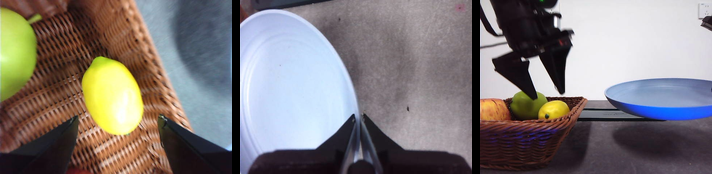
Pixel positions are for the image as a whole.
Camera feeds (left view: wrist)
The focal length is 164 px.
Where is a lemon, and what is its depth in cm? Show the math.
Pixel: (112, 96)
Edges: (92, 61), (132, 131)
Size in the image = √((132 − 92)² + (131 − 61)²) = 81 px
Physical size ≈ 7.8 cm
Depth = focal length × physical size / size in the image = 164 × 7.8 / 81 = 15.8 cm
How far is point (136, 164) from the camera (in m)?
0.209
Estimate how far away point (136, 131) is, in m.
0.211
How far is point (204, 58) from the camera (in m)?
0.240
